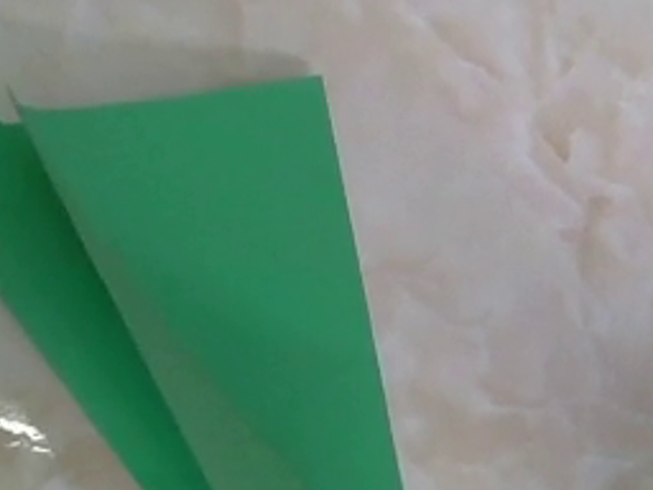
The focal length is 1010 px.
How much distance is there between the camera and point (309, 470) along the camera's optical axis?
0.638 ft

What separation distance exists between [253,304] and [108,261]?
1.24 inches

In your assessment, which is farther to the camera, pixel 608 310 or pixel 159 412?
pixel 608 310

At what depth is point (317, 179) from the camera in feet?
0.641

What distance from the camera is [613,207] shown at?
248 mm

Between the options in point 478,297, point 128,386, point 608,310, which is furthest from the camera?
point 608,310

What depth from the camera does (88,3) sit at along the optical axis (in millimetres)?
171

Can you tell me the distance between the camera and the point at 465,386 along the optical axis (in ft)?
0.719

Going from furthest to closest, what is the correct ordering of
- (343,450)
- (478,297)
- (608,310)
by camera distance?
1. (608,310)
2. (478,297)
3. (343,450)

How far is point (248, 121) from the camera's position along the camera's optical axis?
0.612 ft

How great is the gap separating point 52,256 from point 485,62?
0.351 feet

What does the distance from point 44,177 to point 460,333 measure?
0.096 metres

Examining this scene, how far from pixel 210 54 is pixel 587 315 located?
115 millimetres

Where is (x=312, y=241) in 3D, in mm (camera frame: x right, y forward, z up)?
(-3, 194, 1)

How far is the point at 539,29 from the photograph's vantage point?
0.233m

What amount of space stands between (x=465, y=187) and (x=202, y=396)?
0.079 meters

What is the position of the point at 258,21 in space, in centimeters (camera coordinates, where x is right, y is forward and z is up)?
(-1.2, 19.0, 4.2)

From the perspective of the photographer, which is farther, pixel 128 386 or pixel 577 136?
pixel 577 136

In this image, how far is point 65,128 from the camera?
0.167 meters

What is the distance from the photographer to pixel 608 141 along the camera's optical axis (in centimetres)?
24.7

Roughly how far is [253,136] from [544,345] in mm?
91

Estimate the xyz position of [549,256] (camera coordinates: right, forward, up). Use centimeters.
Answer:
(5.3, 23.5, -0.3)
